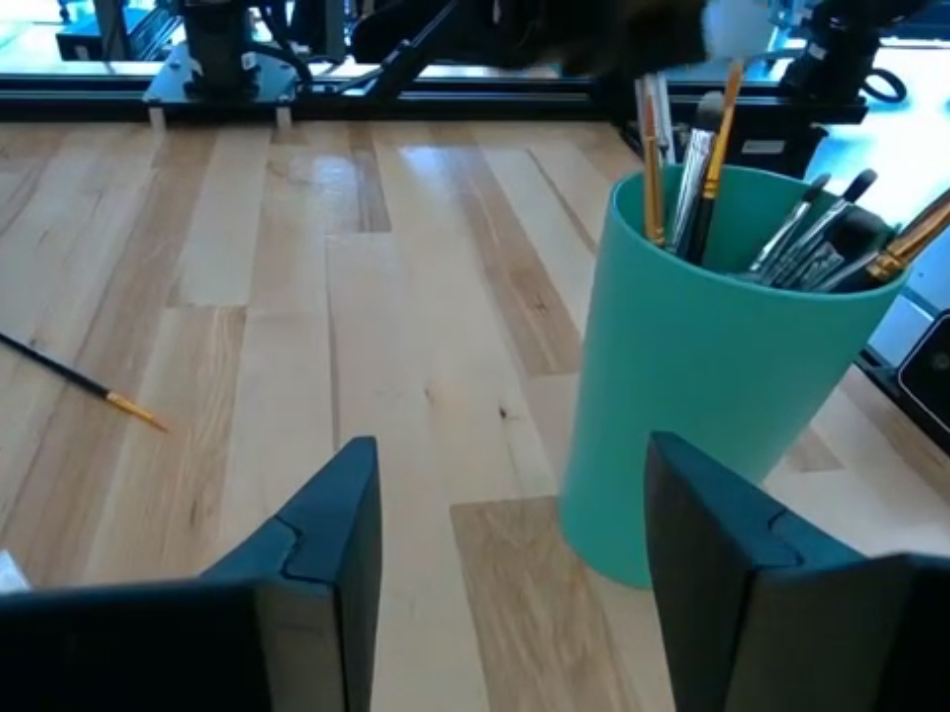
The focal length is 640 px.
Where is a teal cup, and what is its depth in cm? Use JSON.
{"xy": [719, 353], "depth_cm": 15.5}
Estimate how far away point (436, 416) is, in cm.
28.9
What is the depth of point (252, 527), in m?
0.238
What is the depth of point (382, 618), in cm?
21.4
